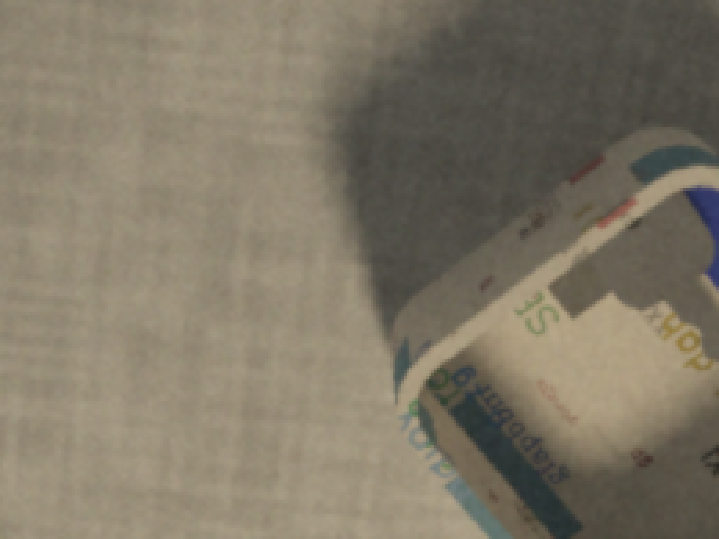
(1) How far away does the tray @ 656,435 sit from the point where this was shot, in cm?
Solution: 31.5
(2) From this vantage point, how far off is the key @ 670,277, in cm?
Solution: 30.2
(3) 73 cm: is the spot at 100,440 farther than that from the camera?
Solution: Nope
